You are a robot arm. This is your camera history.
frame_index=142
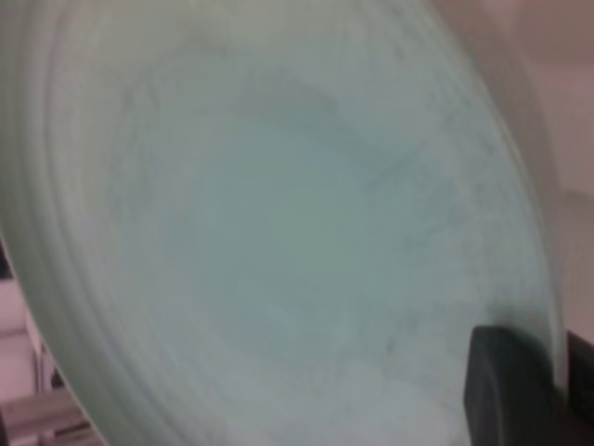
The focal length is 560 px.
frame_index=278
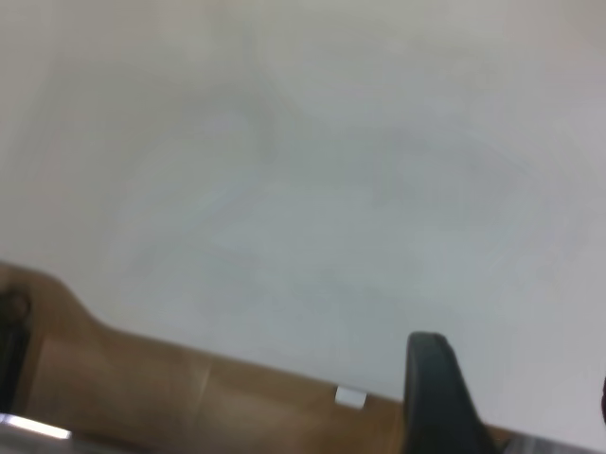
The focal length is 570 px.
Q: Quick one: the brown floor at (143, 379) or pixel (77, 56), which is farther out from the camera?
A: brown floor at (143, 379)
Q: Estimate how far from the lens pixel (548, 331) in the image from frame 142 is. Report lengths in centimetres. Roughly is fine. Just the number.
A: 12
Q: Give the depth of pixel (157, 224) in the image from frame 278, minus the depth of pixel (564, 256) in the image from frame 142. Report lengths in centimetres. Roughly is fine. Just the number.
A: 26
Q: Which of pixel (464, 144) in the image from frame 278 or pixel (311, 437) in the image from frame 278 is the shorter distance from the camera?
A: pixel (464, 144) in the image from frame 278
